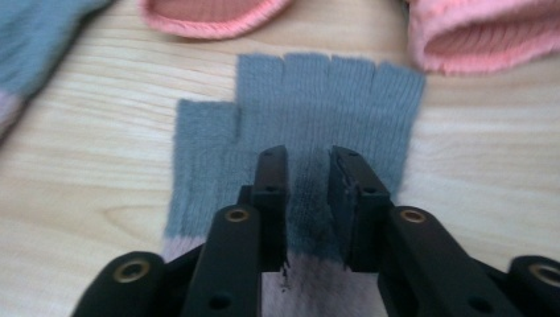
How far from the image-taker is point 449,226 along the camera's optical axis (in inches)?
4.74

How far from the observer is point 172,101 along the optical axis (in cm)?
15.4

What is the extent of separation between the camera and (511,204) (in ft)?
0.401

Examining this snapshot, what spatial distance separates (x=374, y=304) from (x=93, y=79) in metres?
0.179

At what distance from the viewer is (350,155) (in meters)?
0.093

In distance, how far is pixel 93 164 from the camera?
142 mm

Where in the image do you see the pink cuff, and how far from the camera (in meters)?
(320, 288), 0.088 meters

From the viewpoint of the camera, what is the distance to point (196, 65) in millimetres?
162

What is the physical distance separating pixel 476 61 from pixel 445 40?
2.3 centimetres

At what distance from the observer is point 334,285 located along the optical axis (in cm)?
8.9

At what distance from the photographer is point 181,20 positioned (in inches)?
6.05

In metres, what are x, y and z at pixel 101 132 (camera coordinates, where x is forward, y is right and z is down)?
(0.149, -0.093, -0.013)

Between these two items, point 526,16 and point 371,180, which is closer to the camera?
point 371,180

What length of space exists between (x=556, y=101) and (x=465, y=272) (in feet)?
0.468

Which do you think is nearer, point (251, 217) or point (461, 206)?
point (251, 217)

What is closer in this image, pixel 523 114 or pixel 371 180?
pixel 371 180

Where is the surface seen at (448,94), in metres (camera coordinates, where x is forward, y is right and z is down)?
(0.144, 0.085, -0.032)
